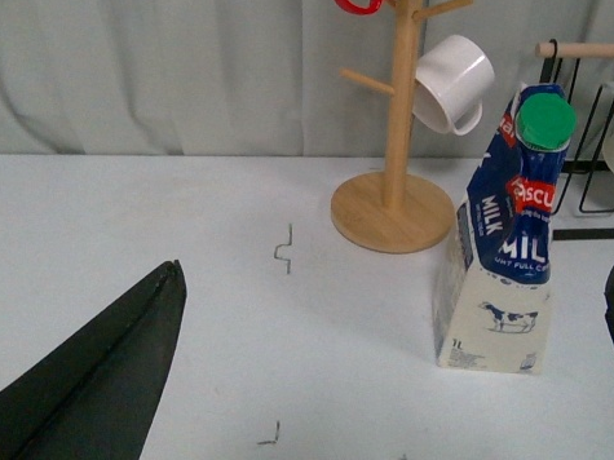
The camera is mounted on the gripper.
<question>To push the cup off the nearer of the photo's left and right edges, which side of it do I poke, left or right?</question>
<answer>Left.</answer>
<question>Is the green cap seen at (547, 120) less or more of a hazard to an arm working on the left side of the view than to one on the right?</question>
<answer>Less.</answer>
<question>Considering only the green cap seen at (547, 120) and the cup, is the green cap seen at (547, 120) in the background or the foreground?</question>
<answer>The foreground.</answer>
